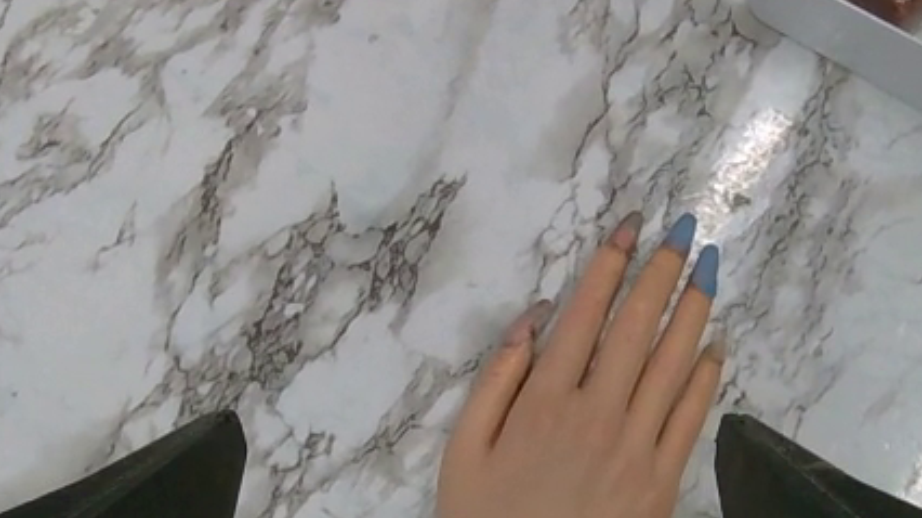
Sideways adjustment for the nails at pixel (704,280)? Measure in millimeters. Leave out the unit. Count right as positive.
83
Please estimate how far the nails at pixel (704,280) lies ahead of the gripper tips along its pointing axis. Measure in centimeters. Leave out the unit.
15.1
